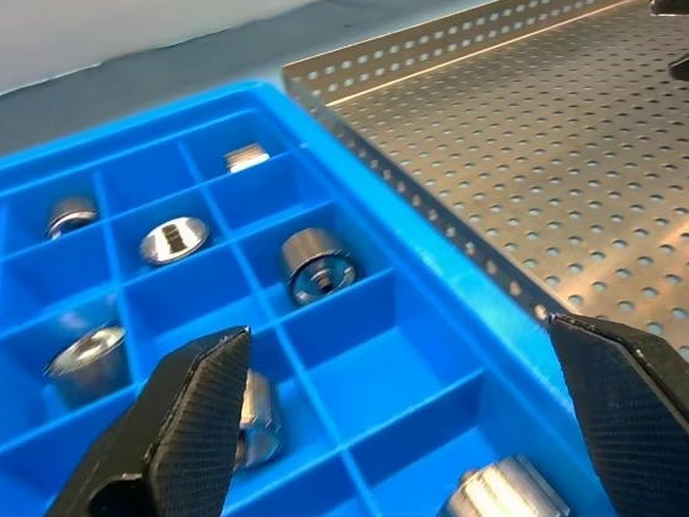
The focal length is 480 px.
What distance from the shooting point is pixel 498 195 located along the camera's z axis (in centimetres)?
29.7

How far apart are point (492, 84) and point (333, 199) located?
0.853 ft

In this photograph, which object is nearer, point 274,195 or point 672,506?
point 672,506

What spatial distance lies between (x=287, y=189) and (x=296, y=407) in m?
0.127

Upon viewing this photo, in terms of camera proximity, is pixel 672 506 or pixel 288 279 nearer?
pixel 672 506

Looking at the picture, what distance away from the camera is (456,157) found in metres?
0.336

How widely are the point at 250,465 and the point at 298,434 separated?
20 millimetres

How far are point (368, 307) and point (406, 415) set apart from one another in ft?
0.189

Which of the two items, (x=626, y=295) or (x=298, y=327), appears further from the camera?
(x=626, y=295)

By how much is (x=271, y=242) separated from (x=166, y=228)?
2.28 inches

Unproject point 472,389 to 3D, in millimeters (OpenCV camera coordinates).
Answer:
(41, 42, 151)

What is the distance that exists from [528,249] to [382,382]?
121mm

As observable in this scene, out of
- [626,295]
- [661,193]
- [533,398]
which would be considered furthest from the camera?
[661,193]

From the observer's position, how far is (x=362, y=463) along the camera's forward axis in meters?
0.147

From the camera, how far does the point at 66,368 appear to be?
0.182 metres

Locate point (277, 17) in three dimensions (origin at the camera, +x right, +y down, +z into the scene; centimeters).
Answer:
(-7.9, -28.5, 57.3)

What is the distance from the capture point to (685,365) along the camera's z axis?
7.2 centimetres

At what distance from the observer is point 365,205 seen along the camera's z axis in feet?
0.627

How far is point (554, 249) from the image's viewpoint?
10.14 inches

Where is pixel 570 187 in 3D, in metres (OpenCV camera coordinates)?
(0.139, -0.044, 0.294)

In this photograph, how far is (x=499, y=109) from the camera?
0.376m

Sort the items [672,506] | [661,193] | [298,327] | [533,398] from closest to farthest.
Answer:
[672,506]
[533,398]
[298,327]
[661,193]

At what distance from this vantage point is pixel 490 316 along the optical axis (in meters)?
0.141
